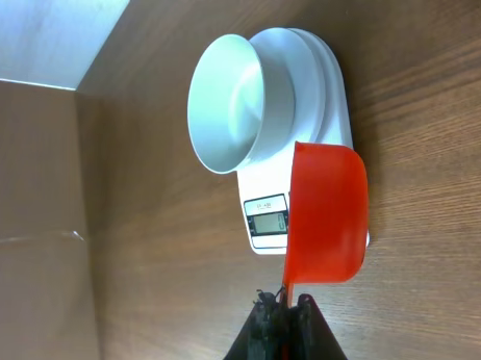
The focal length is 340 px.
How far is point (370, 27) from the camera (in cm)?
28.8
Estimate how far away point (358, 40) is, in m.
0.297
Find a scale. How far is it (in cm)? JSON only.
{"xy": [290, 46], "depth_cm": 29.9}
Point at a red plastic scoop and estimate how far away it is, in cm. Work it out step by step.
Pixel: (328, 185)
Edges: (323, 282), (334, 146)
Size in pixels = sqrt((334 - 323)^2 + (282 - 146)^2) = 136 px
Real size: about 4.2 cm
Depth = focal length * real size / size in pixels = 340 * 4.2 / 136 = 10.5 cm
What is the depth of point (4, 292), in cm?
79.3
